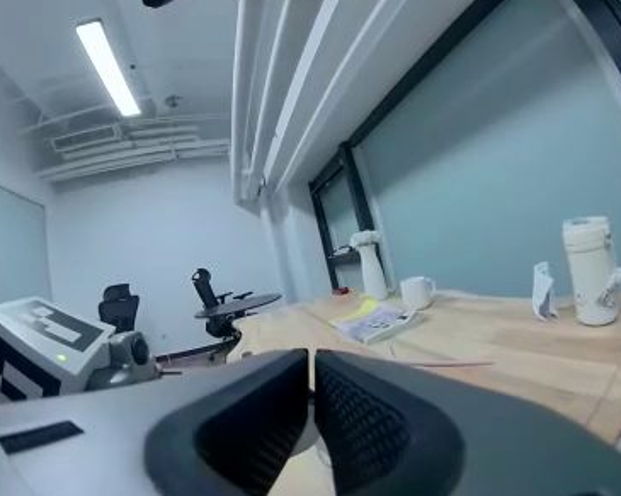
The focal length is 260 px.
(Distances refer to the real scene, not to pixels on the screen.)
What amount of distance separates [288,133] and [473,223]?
150.4cm

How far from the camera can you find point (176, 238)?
3120 mm

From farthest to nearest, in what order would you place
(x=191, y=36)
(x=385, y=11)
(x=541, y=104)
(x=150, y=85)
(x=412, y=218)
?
1. (x=150, y=85)
2. (x=191, y=36)
3. (x=412, y=218)
4. (x=385, y=11)
5. (x=541, y=104)

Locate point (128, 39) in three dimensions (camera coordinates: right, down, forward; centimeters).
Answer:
(-169.8, -187.0, 163.0)

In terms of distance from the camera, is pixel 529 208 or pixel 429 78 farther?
pixel 429 78

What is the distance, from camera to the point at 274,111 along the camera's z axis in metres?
1.53

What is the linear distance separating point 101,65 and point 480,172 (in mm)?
2631

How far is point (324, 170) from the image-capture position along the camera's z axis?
2.33 meters

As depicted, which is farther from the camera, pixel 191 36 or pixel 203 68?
pixel 203 68

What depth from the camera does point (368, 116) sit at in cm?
148.5

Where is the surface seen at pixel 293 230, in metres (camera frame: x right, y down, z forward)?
(-0.176, -0.183, 2.635)

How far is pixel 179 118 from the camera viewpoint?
9.405 feet

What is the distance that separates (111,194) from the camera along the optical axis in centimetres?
290.9

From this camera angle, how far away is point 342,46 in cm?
106.2

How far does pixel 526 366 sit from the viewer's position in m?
0.30

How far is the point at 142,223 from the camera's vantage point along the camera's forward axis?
3.00 metres

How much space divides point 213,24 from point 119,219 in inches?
101.63

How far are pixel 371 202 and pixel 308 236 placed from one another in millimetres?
974

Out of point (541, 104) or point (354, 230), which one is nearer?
point (541, 104)

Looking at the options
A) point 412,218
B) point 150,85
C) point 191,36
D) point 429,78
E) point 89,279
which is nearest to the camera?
point 429,78

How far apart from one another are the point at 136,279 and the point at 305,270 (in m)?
2.15

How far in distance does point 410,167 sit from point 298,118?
90.1cm

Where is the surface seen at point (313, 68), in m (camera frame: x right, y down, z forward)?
(0.015, -0.985, 1.220)
